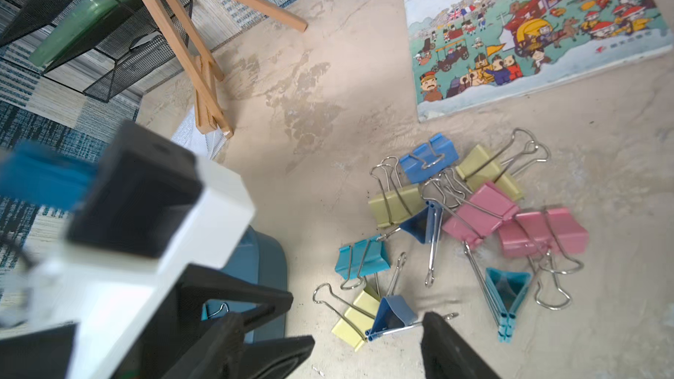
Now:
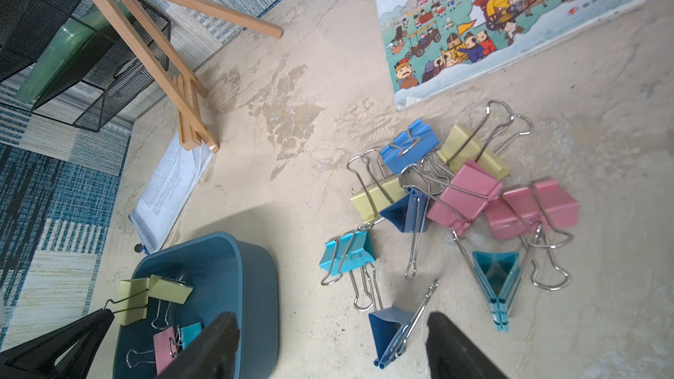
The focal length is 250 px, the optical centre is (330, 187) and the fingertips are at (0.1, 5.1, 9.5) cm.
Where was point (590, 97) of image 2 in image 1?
[608, 134]
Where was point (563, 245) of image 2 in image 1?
[573, 272]
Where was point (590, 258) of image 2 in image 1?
[592, 284]
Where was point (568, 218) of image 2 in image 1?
[576, 246]
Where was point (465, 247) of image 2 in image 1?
[476, 261]
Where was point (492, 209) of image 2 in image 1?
[505, 229]
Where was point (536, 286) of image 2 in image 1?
[538, 304]
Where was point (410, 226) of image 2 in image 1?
[428, 238]
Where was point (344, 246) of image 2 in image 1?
[360, 251]
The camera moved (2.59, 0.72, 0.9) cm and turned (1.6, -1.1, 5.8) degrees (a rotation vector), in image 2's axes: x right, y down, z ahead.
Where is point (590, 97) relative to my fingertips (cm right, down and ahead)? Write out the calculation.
In image 1: (608, 134)
Lens distortion: small, but non-square pixels can throw off triangulation
Depth by eye: about 19.0 cm
Right of the camera: about 19.9 cm
Down from the camera: about -6.4 cm
Offset = (right, down, depth) - fingertips = (19.9, -6.4, 19.0) - (0.1, 5.1, 9.5) = (19.8, -11.5, 9.5) cm
Between the fingers? no
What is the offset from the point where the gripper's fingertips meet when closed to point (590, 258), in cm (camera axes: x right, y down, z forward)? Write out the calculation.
In image 1: (592, 284)
Lens distortion: small
Without the rotation = (592, 284) rotated by (-1.6, 1.1, -5.8) degrees = (614, 266)
Shift in x = 614 - 590 = 24 px
Pixels from centre = 614 - 330 = 284 px
Depth = (focal length * move right - pixels from centre * move ahead) / shift = (250 * 2.59 - 284 * 0.9) / 24 = (647.5 - 255.6) / 24 = 391.9 / 24 = 16.3 cm
Right of the camera: about 17.0 cm
Down from the camera: about 4.4 cm
Offset = (right, down, depth) - fingertips = (17.0, 4.4, 16.3) - (0.1, 5.1, 9.5) = (16.9, -0.7, 6.8) cm
Between the fingers? no
